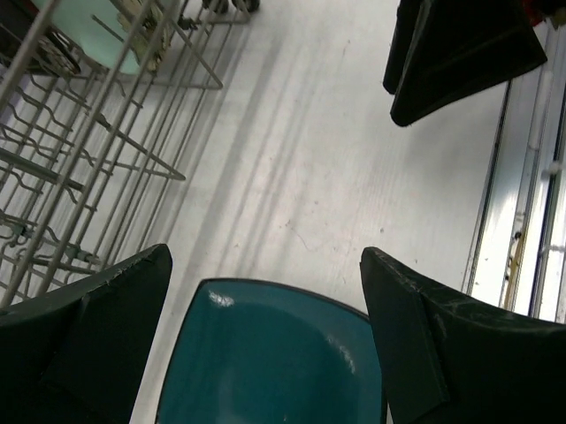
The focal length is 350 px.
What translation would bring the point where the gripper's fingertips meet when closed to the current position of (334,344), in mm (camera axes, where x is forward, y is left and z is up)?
(115, -50, -82)

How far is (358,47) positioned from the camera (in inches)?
14.43

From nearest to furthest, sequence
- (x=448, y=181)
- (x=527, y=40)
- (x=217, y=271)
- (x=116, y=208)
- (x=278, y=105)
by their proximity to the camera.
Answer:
(x=527, y=40)
(x=448, y=181)
(x=217, y=271)
(x=278, y=105)
(x=116, y=208)

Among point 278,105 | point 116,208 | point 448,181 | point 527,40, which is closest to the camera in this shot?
point 527,40

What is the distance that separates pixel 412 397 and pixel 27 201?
1.697 feet

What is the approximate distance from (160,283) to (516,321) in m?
0.12

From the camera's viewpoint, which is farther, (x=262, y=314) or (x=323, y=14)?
(x=323, y=14)

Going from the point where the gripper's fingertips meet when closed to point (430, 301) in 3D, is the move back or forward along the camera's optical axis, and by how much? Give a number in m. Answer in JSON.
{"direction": "back", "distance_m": 0.065}

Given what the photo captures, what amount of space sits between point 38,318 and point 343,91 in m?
0.34

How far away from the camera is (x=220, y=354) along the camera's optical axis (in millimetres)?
299

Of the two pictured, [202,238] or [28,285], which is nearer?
[202,238]

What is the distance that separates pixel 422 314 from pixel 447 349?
0.01 m

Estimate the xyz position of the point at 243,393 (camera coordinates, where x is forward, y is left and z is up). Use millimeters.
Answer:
(284, 27, -147)

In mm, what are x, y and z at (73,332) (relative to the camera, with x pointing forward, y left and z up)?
(81, 48, -28)

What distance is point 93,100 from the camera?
469mm

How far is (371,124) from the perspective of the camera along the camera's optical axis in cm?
33.3

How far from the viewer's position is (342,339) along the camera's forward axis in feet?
0.86

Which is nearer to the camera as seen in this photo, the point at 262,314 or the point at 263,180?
the point at 262,314

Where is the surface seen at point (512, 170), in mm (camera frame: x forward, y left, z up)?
(276, -189, 36)

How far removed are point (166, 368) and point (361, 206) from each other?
22.8 cm

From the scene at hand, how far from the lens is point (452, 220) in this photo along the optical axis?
28.1cm

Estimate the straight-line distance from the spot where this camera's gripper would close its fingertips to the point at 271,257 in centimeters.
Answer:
18.0

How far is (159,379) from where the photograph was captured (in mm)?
331

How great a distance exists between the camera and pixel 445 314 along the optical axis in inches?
2.98

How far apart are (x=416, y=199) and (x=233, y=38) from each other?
12.16 inches

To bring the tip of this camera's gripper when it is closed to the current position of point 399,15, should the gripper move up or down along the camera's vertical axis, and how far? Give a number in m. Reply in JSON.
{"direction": "up", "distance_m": 0.146}

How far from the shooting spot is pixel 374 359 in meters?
0.25
